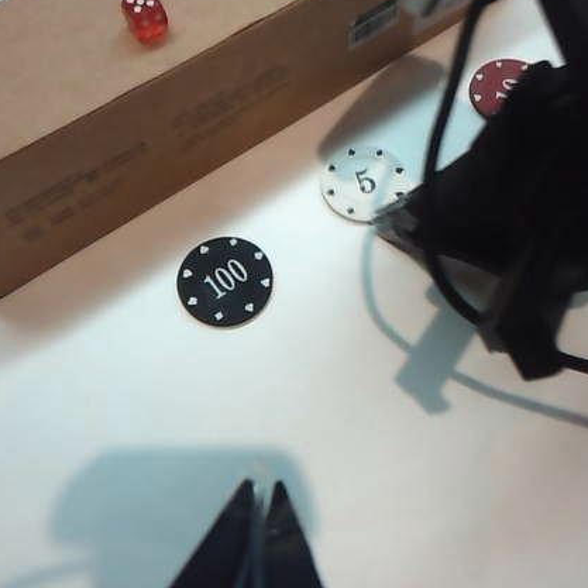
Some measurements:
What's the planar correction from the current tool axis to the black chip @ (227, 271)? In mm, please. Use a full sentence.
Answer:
The in-plane displacement from the gripper axis to the black chip @ (227, 271) amounts to 31 millimetres to the left and 53 millimetres down.
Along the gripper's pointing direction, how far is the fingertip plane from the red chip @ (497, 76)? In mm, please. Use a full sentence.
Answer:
Counting only the direction the gripper points, the red chip @ (497, 76) is ahead of the jaw tips by 242 millimetres.
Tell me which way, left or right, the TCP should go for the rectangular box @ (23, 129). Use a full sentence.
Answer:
To line up with the rectangular box @ (23, 129), the gripper must shift left.
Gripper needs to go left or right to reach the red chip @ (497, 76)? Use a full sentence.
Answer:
In the photo, the red chip @ (497, 76) is found to the right of the gripper.
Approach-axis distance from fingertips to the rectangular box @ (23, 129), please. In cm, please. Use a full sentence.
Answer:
Ignoring sideways offset, the rectangular box @ (23, 129) is ahead of the fingertips along the tool axis by 13.6 centimetres.
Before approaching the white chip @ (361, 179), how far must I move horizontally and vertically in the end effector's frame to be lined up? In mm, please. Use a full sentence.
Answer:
To center the white chip @ (361, 179) on the tool axis, the gripper moves 25 millimetres to the right and 29 millimetres down.
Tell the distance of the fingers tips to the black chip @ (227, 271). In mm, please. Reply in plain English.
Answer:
Straight-line range from the fingertips to the black chip @ (227, 271): 169 millimetres.
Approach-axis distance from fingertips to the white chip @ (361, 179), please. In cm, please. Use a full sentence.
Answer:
To be level with the white chip @ (361, 179), the gripper must still advance 19.6 centimetres.
